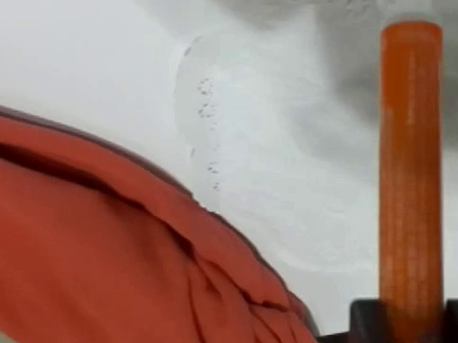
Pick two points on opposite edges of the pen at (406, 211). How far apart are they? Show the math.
Real size ≈ 1.6 cm
Edges: (378, 211), (442, 211)
Apparent size = 442 − 378 = 64 px
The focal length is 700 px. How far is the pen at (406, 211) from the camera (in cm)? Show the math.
Depth = focal length × real size ÷ apparent size = 700 × 1.6 ÷ 64 = 17.5 cm
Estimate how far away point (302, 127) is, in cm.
41.4
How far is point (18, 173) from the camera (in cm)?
42.6
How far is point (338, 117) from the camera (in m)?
0.405
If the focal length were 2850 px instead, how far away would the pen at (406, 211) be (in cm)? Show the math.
Depth = focal length × real size ÷ apparent size = 2850 × 1.6 ÷ 64 = 71.2 cm
